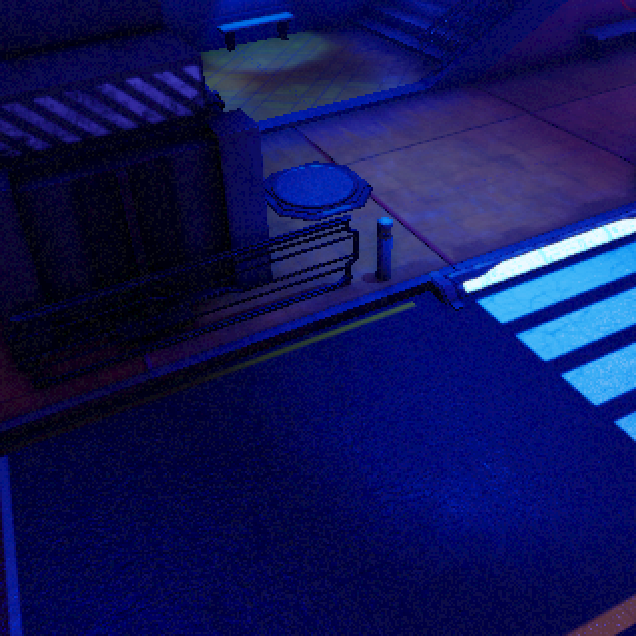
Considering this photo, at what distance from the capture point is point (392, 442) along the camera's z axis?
8317 millimetres

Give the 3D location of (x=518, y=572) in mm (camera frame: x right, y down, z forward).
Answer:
(1917, 2391, 7186)

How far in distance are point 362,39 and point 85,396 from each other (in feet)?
49.3

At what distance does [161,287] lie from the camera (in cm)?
955

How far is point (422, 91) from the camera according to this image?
51.7 ft

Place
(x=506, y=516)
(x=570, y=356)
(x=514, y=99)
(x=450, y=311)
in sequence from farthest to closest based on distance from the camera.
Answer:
(x=514, y=99), (x=450, y=311), (x=570, y=356), (x=506, y=516)

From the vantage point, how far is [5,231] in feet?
25.6

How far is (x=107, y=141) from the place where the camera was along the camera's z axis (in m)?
8.33

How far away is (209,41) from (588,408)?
15.5 m

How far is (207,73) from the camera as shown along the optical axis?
1740 centimetres

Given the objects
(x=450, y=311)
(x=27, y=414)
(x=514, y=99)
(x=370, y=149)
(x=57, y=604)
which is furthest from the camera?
(x=514, y=99)

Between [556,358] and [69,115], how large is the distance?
24.0 ft

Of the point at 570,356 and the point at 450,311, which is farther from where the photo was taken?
the point at 450,311

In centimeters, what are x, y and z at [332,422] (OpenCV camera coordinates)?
(13, 122, 854)

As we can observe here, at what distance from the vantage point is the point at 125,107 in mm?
8141

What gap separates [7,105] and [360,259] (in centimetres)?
589

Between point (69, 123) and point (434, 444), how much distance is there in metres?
6.14

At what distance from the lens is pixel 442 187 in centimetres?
1237

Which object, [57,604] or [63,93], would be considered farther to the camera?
[63,93]

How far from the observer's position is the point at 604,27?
669 inches

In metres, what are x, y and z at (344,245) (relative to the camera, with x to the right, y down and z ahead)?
(0.41, -1.30, 11.02)

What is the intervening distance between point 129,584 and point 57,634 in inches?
30.3

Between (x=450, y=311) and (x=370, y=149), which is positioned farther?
(x=370, y=149)
